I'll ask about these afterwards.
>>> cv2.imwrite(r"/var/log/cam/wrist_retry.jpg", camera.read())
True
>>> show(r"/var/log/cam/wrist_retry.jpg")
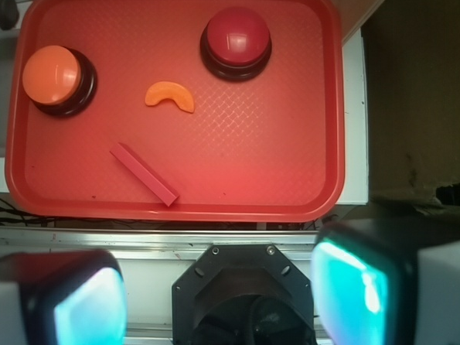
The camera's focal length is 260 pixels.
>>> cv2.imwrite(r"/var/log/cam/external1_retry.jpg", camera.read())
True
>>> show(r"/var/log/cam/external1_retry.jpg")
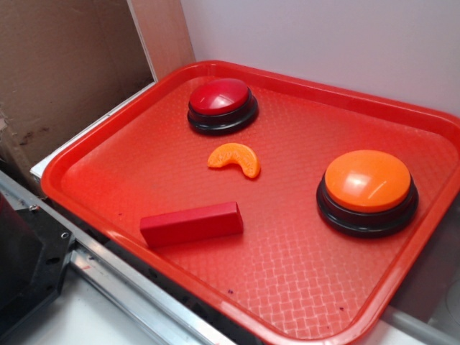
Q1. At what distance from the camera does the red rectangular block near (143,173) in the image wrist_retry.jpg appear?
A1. 28.7 centimeters

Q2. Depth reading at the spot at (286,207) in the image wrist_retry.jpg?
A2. 31.4 centimeters

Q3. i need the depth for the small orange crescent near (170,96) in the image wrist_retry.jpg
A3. 31.0 centimeters

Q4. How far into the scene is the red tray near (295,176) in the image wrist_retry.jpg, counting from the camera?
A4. 31.9 centimeters

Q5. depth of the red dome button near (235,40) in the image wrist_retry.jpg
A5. 29.0 centimeters

